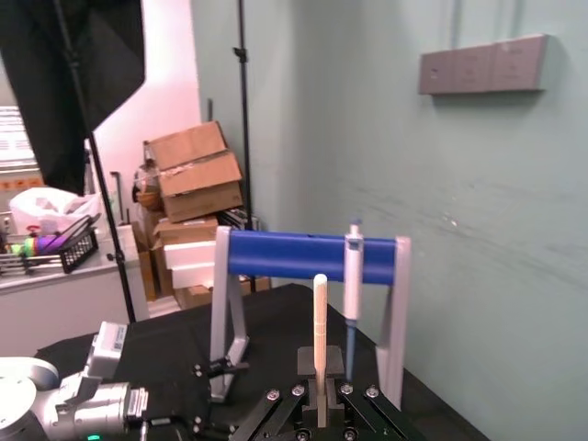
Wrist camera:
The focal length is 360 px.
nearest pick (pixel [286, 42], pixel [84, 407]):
Pixel [84, 407].
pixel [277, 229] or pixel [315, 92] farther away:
Pixel [277, 229].
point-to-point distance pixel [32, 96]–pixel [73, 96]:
13.2 centimeters.
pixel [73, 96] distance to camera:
105.9 centimeters.
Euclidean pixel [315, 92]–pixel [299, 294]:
72.7 centimeters.
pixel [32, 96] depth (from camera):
94.0 centimeters.
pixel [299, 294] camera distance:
92.0 centimeters.
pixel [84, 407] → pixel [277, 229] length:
133.6 centimeters.
